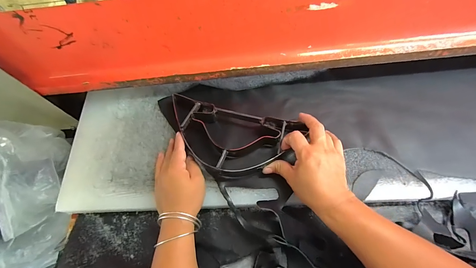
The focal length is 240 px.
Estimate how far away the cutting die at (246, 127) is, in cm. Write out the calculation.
Edge pixels: (173, 103), (308, 135)
Real size ≈ 24.4 cm
Size in pixels = sqrt((308 - 173)^2 + (135 - 103)^2) = 139 px
Depth = focal length * real size / size in pixels = 240 * 24.4 / 139 = 42.1 cm
